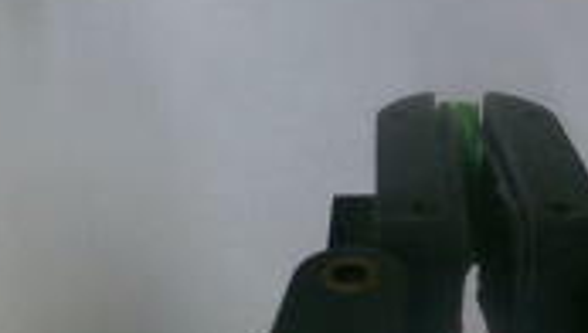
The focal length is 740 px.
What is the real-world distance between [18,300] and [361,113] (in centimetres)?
12.4

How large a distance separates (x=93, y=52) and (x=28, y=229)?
2.86 inches

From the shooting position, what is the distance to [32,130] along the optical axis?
0.919 ft

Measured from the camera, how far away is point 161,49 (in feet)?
0.94

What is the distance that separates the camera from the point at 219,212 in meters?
0.25

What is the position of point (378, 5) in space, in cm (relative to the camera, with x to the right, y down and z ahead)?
(3.2, -6.1, 27.3)

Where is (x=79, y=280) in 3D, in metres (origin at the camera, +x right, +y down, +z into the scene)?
(-0.066, 0.035, 0.246)

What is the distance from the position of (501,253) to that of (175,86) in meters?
0.20

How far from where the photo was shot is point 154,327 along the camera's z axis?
233 millimetres

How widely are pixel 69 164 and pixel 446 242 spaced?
0.21m

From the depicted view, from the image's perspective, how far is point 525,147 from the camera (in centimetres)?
8.8

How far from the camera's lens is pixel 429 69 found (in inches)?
10.01

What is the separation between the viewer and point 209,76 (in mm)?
274

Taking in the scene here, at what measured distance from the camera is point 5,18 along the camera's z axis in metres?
0.31

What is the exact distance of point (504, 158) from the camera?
8.7cm

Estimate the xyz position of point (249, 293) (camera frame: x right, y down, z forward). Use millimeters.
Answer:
(-12, 38, 231)
